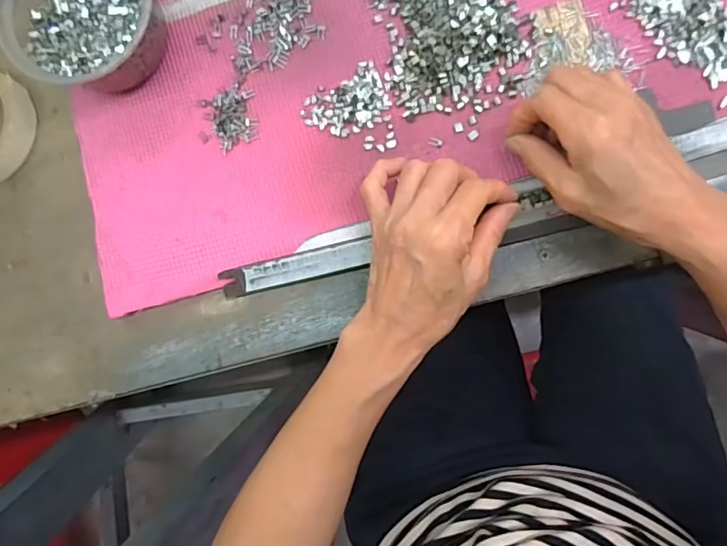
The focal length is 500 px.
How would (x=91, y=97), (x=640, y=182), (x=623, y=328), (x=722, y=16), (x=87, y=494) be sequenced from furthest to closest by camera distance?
1. (x=87, y=494)
2. (x=623, y=328)
3. (x=91, y=97)
4. (x=722, y=16)
5. (x=640, y=182)

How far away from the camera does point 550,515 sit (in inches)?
15.76

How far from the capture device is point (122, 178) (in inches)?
15.68

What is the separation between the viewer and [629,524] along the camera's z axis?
1.279 ft

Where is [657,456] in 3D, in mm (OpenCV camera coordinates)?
(263, 163, 454)

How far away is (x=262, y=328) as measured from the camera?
386mm

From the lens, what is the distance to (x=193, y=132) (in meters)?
0.393

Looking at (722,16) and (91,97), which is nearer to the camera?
(722,16)

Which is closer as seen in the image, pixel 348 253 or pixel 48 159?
pixel 348 253

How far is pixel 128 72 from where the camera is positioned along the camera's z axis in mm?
373

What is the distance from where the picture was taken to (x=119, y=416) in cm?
94.4

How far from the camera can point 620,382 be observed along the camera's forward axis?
0.463 m

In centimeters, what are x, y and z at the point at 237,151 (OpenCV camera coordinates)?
(-9.8, -9.5, 38.8)

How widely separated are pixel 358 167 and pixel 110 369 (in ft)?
0.820

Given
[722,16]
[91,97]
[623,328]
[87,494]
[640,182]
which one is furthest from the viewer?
[87,494]

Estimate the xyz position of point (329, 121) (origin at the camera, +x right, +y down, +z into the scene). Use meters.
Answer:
(-0.026, -0.115, 0.377)

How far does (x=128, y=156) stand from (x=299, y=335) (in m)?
0.197

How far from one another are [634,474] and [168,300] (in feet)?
1.394

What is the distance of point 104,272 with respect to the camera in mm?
393

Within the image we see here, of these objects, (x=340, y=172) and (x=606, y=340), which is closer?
(x=340, y=172)

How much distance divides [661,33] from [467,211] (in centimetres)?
20.4

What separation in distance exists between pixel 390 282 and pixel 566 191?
0.120 meters

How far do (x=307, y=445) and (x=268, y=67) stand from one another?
0.279 metres
